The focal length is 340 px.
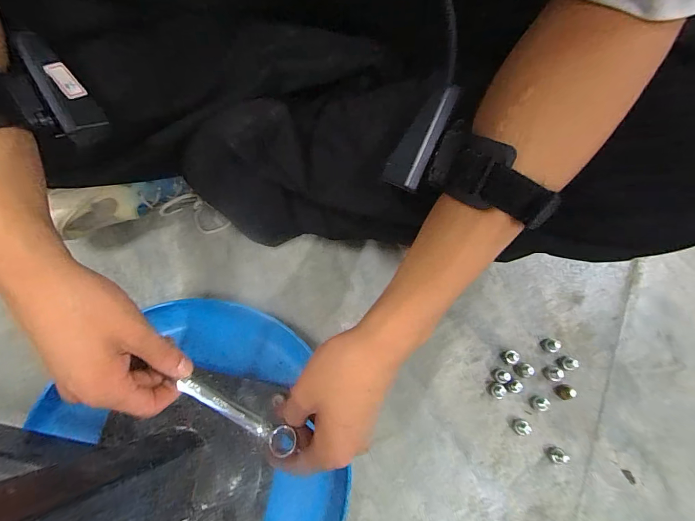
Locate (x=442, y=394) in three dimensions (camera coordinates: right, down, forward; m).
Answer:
(0.095, 0.135, 0.347)

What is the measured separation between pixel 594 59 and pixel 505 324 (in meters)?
0.27

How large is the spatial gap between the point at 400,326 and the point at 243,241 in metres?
0.25

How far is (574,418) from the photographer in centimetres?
34.5

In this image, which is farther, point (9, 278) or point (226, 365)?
point (226, 365)

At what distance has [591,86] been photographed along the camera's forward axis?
6.68 inches

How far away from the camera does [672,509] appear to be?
32.4cm

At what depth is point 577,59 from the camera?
168mm

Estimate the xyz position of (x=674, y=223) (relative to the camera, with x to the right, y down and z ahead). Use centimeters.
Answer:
(21.3, -2.4, 22.8)

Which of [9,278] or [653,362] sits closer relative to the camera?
[9,278]

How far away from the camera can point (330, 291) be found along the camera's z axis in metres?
0.38

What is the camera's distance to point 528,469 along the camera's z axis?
1.084 ft

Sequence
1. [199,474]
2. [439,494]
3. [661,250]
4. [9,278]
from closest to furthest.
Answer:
1. [9,278]
2. [661,250]
3. [199,474]
4. [439,494]

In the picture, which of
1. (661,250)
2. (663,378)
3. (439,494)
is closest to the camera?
(661,250)

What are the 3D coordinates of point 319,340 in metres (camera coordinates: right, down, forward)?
(-0.029, 0.083, 0.358)

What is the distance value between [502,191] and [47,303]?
10.42 inches

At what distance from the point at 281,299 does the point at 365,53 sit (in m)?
0.25

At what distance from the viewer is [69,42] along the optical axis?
0.27 m

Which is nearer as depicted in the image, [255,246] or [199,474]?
[199,474]

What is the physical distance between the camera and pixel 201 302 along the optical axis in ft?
1.13

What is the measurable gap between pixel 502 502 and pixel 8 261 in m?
0.42

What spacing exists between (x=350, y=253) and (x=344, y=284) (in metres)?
0.04

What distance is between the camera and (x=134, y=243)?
0.38 m
